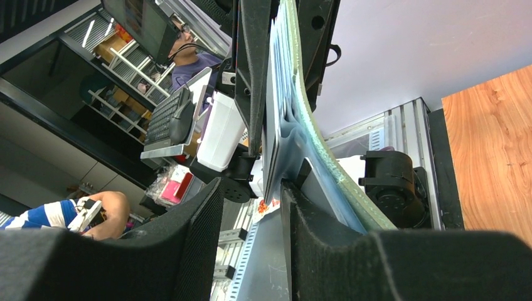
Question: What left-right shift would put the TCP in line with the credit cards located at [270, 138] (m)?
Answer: Right 0.009 m.

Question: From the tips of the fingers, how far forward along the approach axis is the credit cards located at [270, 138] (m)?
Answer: 0.009 m.

